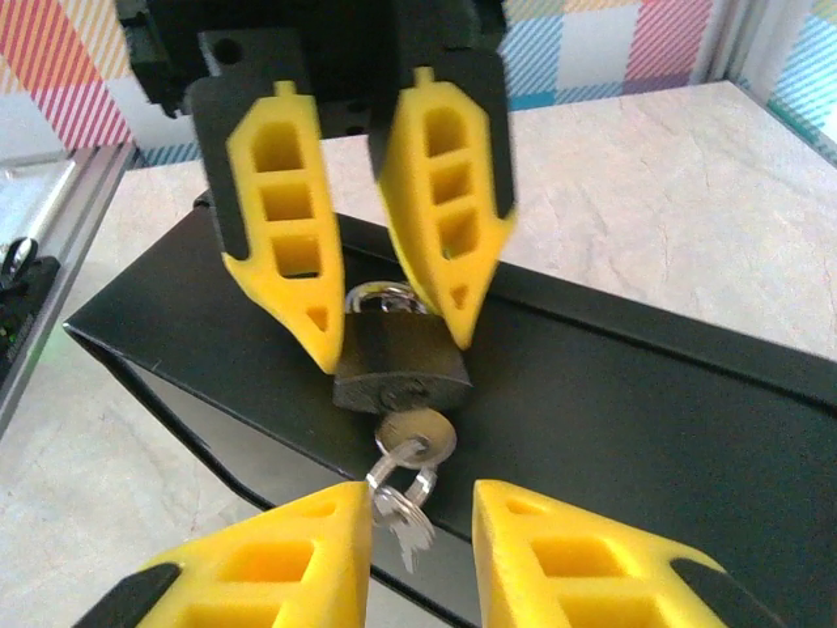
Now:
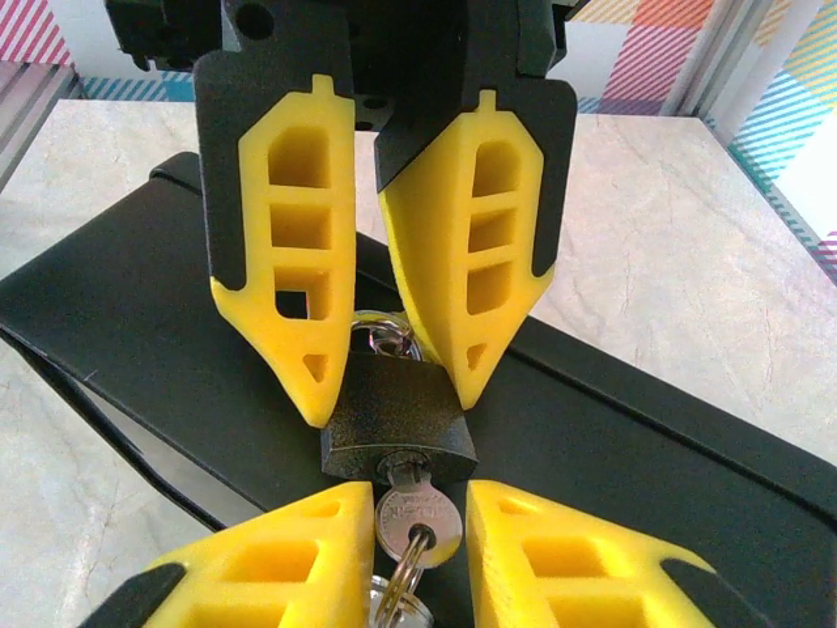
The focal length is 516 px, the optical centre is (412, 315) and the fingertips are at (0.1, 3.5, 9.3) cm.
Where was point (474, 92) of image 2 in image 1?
[409, 70]
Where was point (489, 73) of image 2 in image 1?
[421, 53]
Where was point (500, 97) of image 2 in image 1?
[435, 71]
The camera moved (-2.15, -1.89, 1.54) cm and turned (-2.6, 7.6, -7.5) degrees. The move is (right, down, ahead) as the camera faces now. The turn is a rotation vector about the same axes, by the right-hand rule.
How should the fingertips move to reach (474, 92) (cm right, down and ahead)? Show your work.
Same point in image 1: (409, 70)
Lens distortion: small
With the camera's turn undone = (409, 70) rotated by (2.6, -7.6, 7.5) degrees = (374, 36)
Disparity in x = 374 - 474 = -100 px
Pixels from centre = 374 - 412 = -38 px
Depth = (focal length * move right - pixels from centre * move ahead) / disparity = (516 * (-2.15) - (-38) * 1.54) / (-100) = (-1109.4 - (-58.52)) / (-100) = -1050.88 / (-100) = 10.5 cm
Right of the camera = (x - centre x) * depth / focal length = (474 - 412) * 10.5 / 516 = 1.3 cm
Down from the camera = (y - centre y) * depth / focal length = (92 - 315) * 10.5 / 516 = -4.5 cm
From the fingertips = (right, down, depth) - fingertips = (1.3, -4.5, 10.5) - (0.1, 3.5, 9.3) = (1.2, -8.0, 1.2) cm
Would the fingertips close on that exact spot? no
